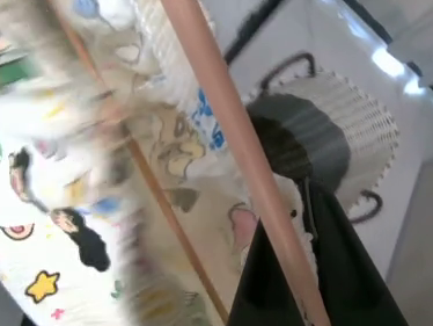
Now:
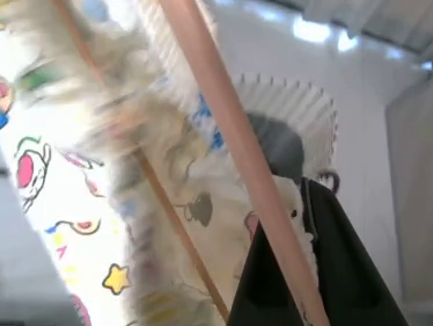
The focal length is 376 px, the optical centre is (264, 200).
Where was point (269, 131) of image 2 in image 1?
[321, 134]
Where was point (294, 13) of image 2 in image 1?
[380, 41]
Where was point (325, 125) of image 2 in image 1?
[383, 151]
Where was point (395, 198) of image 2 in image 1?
[396, 246]
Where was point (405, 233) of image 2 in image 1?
[394, 280]
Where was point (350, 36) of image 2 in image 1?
[419, 84]
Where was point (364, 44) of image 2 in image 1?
[428, 97]
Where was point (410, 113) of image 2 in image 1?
out of view
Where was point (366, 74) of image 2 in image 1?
[418, 124]
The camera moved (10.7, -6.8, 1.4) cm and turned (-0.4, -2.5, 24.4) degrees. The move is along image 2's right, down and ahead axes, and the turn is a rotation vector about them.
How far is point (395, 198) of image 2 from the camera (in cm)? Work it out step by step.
In image 1: (396, 246)
Lens distortion: small
With the camera's turn undone = (396, 246) rotated by (0.4, 2.5, -24.4) degrees = (421, 181)
Shift in x = 421 − 395 = 26 px
Pixels from centre = 421 − 264 = 157 px
Depth = (focal length × move right − pixels from centre × move ahead) ÷ shift = (376 × 10.7 − 157 × 1.4) ÷ 26 = (4023.2 − 219.8) ÷ 26 = 3803.4 ÷ 26 = 146.3 cm
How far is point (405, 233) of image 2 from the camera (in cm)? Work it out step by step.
In image 1: (394, 280)
Lens distortion: small
With the camera's turn undone = (394, 280) rotated by (0.4, 2.5, -24.4) degrees = (433, 213)
Shift in x = 433 − 405 = 28 px
Pixels from centre = 433 − 264 = 169 px
Depth = (focal length × move right − pixels from centre × move ahead) ÷ shift = (376 × 10.7 − 169 × 1.4) ÷ 28 = (4023.2 − 236.6) ÷ 28 = 3786.6 ÷ 28 = 135.2 cm
